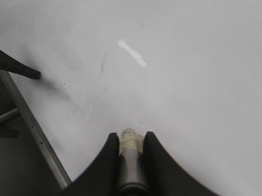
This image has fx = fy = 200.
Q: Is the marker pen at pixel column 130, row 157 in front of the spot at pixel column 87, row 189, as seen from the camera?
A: Nope.
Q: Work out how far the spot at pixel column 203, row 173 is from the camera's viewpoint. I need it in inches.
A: ~7.6 inches.
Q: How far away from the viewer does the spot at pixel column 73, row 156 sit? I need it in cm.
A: ~27.9 centimetres.
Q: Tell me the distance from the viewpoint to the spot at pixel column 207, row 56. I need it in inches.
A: ~7.8 inches.
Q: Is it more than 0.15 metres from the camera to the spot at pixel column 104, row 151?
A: Nope.
